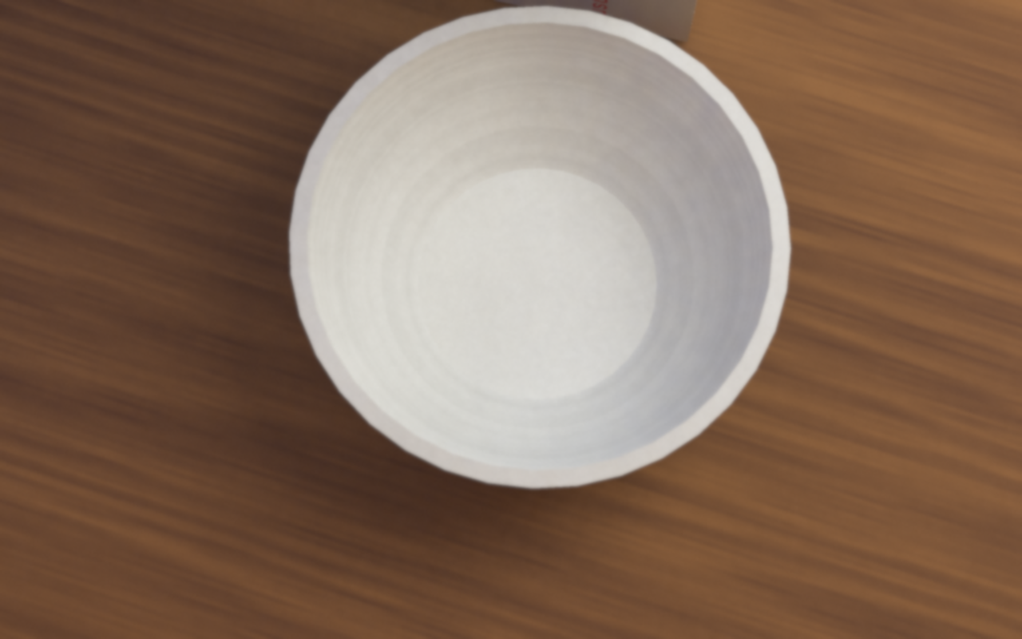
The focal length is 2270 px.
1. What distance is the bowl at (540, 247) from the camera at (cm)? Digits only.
42
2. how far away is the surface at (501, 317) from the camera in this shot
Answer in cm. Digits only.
41
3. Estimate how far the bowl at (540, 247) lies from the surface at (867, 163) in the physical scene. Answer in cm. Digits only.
6
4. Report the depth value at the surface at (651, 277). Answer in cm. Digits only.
42
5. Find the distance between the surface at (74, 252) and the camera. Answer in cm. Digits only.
42
